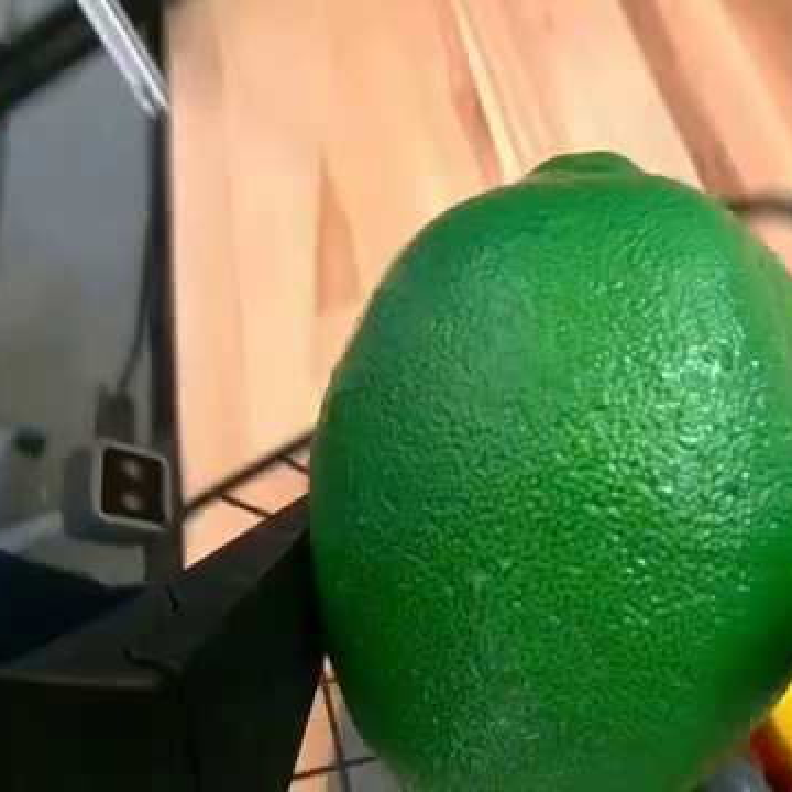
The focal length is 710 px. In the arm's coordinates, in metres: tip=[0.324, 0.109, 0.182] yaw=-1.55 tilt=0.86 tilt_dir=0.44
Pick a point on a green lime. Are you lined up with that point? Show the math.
Green lime: at (584, 471)
Where the gripper would land if it went straight down: (551, 517)
Gap right in the picture ~ 0.017 m
Gap up in the picture ~ -0.005 m (as if seen from straight overhead; perspective puts the point's pixel above the landing spot)
Picture right, in the arm's axes = (cos(yaw), sin(yaw)) = (cos(-1.55), sin(-1.55)) = (0.021, -1.000)
Picture up, in the arm's axes = (-sin(yaw), cos(yaw)) = (1.000, 0.021)
Move = gap right * picture right + gap up * picture up = 0.017 * (0.021, -1.000) + (-0.005) * (1.000, 0.021) = (-0.005, -0.017) m
New position = tip + move = (0.324, 0.109) + (-0.005, -0.017) = (0.319, 0.092) m
Distance to move = sqrt((-0.005)**2 + (-0.017)**2) = 0.018 m
Lined up (within 0.02 m)? 0.018 < 0.02, so yes
